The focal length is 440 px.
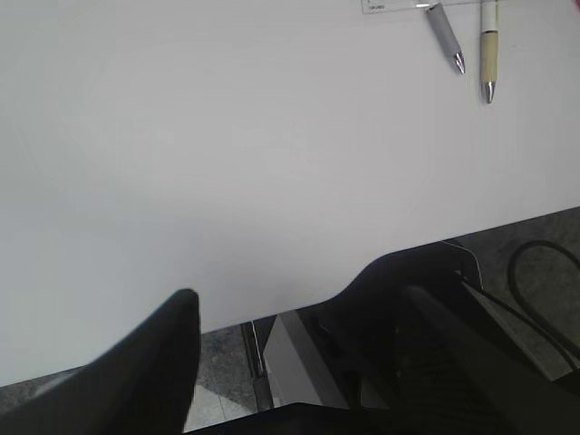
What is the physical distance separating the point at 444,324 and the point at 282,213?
24.3cm

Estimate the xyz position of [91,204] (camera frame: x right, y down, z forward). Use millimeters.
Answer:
(-139, 1, 314)

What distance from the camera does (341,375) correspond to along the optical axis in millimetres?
697

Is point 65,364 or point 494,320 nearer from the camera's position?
point 65,364

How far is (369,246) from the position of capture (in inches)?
13.66

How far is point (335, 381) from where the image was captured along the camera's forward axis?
2.264ft

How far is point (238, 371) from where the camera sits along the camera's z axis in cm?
107.2

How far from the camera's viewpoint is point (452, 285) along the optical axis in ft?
2.530

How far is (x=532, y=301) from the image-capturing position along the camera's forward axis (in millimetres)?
1247

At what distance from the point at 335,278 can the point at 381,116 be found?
130mm

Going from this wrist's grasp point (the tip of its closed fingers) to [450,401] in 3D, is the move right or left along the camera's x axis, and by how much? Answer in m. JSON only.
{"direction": "right", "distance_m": 0.028}

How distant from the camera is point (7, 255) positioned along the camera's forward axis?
1.005 ft

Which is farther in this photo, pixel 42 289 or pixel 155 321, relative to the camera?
pixel 42 289

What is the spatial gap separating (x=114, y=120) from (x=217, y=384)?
900mm

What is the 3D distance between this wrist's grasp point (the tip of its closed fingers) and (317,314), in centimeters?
69.2

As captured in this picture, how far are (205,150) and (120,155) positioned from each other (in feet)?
0.193

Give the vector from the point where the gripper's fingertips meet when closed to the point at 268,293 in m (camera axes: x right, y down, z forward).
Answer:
(-0.019, 0.036, 0.215)

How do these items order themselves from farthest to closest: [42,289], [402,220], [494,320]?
1. [494,320]
2. [402,220]
3. [42,289]

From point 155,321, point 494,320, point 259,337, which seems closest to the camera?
point 155,321

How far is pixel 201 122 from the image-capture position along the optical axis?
1.064 ft

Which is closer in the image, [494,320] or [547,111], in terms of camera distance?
[547,111]

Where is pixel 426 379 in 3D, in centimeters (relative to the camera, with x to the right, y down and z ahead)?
(3.0, 3.9, 9.9)

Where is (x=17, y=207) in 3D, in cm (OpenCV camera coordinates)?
(-18.6, 0.4, 30.7)

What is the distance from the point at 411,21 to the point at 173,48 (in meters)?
0.181

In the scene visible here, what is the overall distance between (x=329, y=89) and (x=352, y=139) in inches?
1.63

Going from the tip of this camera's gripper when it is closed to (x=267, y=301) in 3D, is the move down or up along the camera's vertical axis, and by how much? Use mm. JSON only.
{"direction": "down", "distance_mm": 42}

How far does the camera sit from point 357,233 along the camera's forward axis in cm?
34.5
